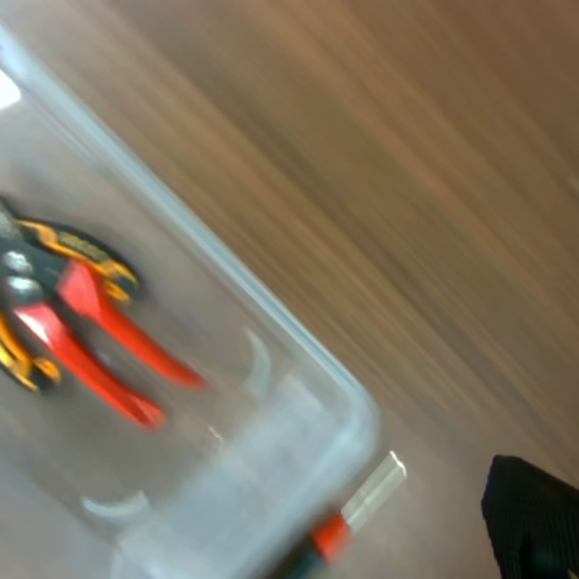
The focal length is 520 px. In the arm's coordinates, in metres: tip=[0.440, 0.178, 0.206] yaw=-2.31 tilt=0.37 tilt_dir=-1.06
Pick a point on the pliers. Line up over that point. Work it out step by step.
Pliers: at (50, 271)
Spot straight below the gripper: (190, 318)
Gap right in the image ≈ -0.075 m
Gap up in the image ≈ 0.029 m
Image right, in the arm's axes = (cos(yaw), sin(yaw)) = (cos(-2.31), sin(-2.31)) = (-0.674, -0.739)
Image up, in the arm's axes = (-sin(yaw), cos(yaw)) = (0.739, -0.674)
Move = gap right · image right + gap up · image up = -0.075 · (-0.674, -0.739) + 0.029 · (0.739, -0.674) = (0.072, 0.036) m
New position = tip + move = (0.440, 0.178) + (0.072, 0.036) = (0.512, 0.214) m
Length of the move = √(0.072² + 0.036²) = 0.080 m
Lined up already (within 0.02 m)? 0.080 ≥ 0.02, so no
